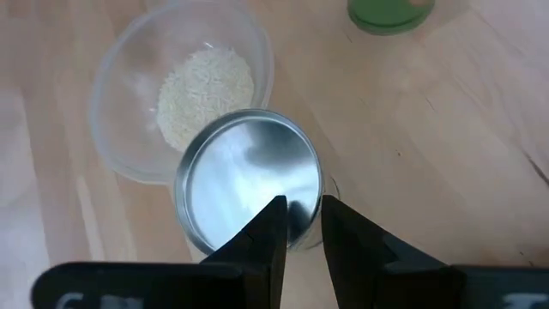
(1) Give the lateral move that would center the gripper on the can located at (250, 162).
[A] 2.2 centimetres right
[B] 2.2 centimetres left
Solution: B
(2) I need to know whether the bowl located at (191, 26) is less than 11 centimetres from the hand's fingertips.
[A] No
[B] Yes
Solution: A
(3) find the forward offset of the can located at (250, 162) from the fingertips along the tool axis
Measure in centimeters.
Solution: 1.8 centimetres
